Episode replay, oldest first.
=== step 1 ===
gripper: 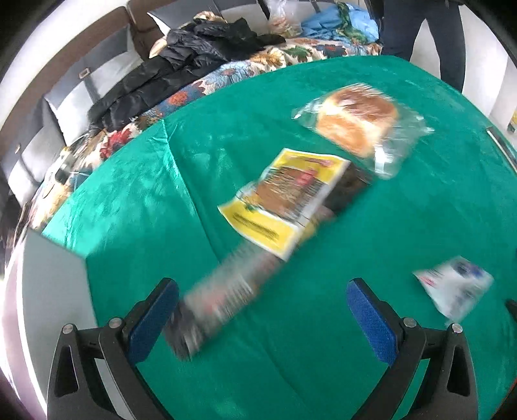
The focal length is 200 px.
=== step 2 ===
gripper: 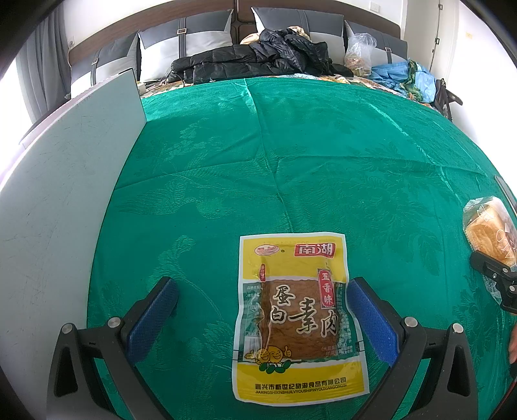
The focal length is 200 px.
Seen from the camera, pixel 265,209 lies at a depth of 145 millimetres.
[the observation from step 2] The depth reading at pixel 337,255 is 120 millimetres.
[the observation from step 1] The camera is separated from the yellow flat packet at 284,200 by 155 millimetres.
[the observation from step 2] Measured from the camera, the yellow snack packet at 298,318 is 97 millimetres away.
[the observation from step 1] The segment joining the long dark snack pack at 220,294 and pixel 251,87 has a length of 316 millimetres.
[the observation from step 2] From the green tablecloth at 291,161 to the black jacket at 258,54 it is 840 millimetres.
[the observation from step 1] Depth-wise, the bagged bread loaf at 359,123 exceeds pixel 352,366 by 47 millimetres.
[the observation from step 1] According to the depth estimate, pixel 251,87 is 281 millimetres from the camera.
